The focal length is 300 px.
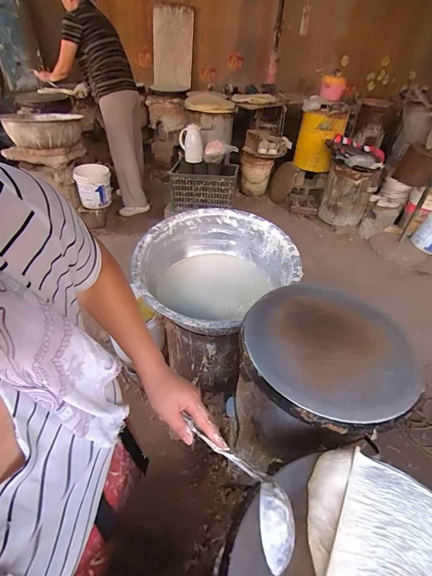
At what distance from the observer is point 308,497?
43.1 cm

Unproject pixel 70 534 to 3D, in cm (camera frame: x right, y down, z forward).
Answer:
(-12.3, 20.9, 25.5)

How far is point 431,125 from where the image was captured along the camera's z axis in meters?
1.937

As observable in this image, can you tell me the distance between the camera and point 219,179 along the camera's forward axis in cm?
219.3

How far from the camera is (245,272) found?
1192 millimetres

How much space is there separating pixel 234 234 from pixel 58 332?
105.7 centimetres

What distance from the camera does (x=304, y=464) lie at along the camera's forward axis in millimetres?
472

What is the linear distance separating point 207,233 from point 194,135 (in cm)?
122.2

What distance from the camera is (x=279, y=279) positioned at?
1111mm

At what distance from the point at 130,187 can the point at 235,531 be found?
254.5 cm

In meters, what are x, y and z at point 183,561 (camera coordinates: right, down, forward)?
(-0.105, 0.889, 0.978)

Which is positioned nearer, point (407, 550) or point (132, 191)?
point (407, 550)

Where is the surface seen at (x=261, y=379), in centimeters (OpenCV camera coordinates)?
(9.0, 18.1, 59.8)

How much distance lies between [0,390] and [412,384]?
657 mm

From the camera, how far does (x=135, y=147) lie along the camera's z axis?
258.5cm

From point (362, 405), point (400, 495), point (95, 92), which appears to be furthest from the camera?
point (95, 92)

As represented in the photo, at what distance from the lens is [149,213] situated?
2.666 metres

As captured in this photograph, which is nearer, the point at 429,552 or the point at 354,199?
the point at 429,552

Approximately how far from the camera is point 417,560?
1.283 feet

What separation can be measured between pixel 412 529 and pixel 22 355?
0.540 m

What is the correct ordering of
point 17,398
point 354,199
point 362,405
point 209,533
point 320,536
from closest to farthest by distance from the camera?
point 17,398 → point 320,536 → point 362,405 → point 209,533 → point 354,199

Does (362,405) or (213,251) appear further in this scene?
(213,251)

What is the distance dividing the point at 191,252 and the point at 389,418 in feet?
2.909
